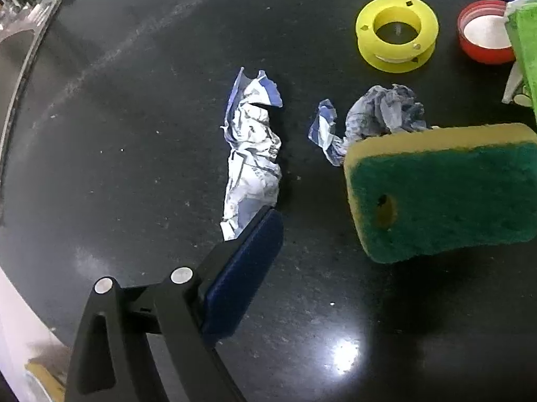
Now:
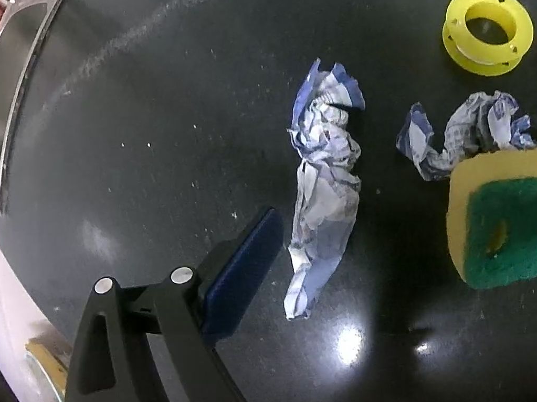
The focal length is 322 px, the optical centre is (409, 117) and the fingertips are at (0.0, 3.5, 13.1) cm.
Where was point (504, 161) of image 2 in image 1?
[384, 141]
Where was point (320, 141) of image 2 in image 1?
[247, 135]
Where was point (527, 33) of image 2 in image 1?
[431, 31]
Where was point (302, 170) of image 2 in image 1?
[231, 159]
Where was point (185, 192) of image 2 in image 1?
[150, 187]
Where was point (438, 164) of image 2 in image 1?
[342, 150]
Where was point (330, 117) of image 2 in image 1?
[252, 114]
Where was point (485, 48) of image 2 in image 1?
[391, 48]
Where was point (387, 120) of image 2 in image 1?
[306, 116]
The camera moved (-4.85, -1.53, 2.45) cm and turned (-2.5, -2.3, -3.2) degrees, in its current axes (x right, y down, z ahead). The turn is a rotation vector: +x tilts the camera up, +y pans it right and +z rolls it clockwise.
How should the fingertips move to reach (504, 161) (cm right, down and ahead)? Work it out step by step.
Same point in image 1: (384, 141)
Lens distortion: small
Corrected for the turn = (384, 141) rotated by (2.5, 2.3, 3.2) degrees = (396, 126)
Shift in x = 396 − 504 = -108 px
Pixels from centre = 396 − 409 = -13 px
Depth = (focal length × move right − pixels from centre × move ahead) / shift = (322 × (-4.85) − (-13) × 2.45) / (-108) = (-1561.7 − (-31.85)) / (-108) = -1529.85 / (-108) = 14.2 cm
Right of the camera = (x − centre x) × depth / focal length = (504 − 409) × 14.2 / 322 = 4.2 cm
Down from the camera = (y − centre y) × depth / focal length = (161 − 117) × 14.2 / 322 = 1.9 cm
Offset = (right, down, depth) − fingertips = (4.2, 1.9, 14.2) − (0.0, 3.5, 13.1) = (4.2, -1.6, 1.1) cm
Would the fingertips close on that exact spot? maybe
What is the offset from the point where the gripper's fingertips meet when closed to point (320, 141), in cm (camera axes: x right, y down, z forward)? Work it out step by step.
Same point in image 1: (247, 135)
Lens distortion: too large to triangulate
Depth ≈ 16.9 cm
Right of the camera = (x − centre x) × depth / focal length = (320 − 409) × 16.9 / 322 = -4.7 cm
Down from the camera = (y − centre y) × depth / focal length = (141 − 117) × 16.9 / 322 = 1.3 cm
Offset = (right, down, depth) − fingertips = (-4.7, 1.3, 16.9) − (0.0, 3.5, 13.1) = (-4.7, -2.2, 3.8) cm
Would the fingertips close on that exact spot? no
